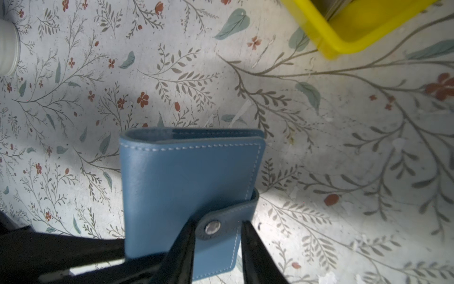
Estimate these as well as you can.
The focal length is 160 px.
Prompt: Compute the position of the round metal snap relative to the camera in cm. Axis convention: x right, y down, z forward.
Response: (-0.4, 4.6, 9.1)

